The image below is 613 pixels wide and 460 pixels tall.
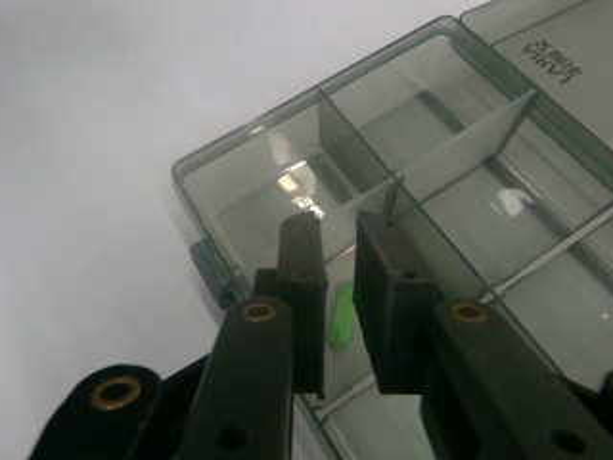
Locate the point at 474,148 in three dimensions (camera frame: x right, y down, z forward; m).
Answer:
(0.066, -0.032, 0.164)

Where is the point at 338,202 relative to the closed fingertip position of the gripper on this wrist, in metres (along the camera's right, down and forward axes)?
(0.007, -0.019, 0.072)

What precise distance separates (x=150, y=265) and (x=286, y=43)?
5.38 inches

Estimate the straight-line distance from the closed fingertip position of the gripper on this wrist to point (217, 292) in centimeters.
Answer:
5.3

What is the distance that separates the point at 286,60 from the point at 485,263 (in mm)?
142

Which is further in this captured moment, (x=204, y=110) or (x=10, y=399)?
(x=204, y=110)

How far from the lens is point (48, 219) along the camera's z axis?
0.632 ft

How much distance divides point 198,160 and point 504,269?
0.416ft

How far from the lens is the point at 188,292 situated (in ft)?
0.573

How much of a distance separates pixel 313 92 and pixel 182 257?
0.088 m

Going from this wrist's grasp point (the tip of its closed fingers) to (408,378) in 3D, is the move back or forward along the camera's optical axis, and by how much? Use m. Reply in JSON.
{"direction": "back", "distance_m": 0.037}

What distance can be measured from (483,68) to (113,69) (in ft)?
0.616

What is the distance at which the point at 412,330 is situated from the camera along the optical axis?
74 mm

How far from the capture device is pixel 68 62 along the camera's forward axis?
9.05 inches

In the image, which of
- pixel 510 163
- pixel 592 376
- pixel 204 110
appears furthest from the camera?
pixel 204 110

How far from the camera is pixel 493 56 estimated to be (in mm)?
162

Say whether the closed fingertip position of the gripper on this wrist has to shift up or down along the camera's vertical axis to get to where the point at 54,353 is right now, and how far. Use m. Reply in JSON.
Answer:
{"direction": "down", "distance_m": 0.045}

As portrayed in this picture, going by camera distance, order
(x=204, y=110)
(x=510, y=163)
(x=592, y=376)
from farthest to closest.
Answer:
1. (x=204, y=110)
2. (x=510, y=163)
3. (x=592, y=376)

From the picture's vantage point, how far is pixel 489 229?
0.574 ft

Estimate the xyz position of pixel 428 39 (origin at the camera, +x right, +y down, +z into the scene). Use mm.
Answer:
(50, -79, 173)

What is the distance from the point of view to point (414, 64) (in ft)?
0.610

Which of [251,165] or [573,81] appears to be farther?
[573,81]

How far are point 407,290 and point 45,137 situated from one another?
214 millimetres

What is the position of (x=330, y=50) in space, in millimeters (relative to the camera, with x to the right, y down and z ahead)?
(13, -95, 219)

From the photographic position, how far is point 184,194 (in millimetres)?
144

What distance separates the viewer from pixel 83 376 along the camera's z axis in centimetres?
16.4

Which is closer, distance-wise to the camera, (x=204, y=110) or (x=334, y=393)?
(x=334, y=393)
